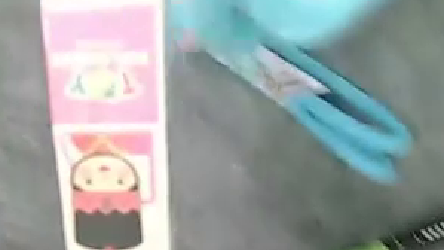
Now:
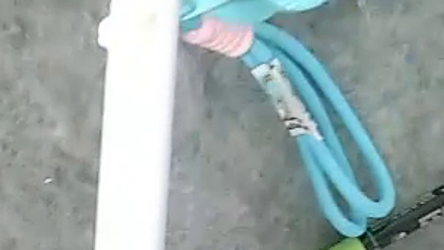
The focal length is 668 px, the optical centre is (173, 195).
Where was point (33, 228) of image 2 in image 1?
[17, 189]
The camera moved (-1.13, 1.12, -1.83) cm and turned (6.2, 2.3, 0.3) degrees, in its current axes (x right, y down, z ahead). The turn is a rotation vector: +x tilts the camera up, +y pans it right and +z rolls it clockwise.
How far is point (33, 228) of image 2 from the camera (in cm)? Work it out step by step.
In image 1: (17, 189)
Lens distortion: small
Corrected for the turn = (17, 189) rotated by (-6.2, -2.3, -0.3) degrees = (-12, 263)
Shift in x = -12 - 33 = -45 px
Pixels from centre = -12 - 173 = -185 px
Depth = (focal length * move right - pixels from centre * move ahead) / shift = (668 * (-1.13) - (-185) * (-1.83)) / (-45) = (-754.84 - 338.55) / (-45) = -1093.39 / (-45) = 24.3 cm
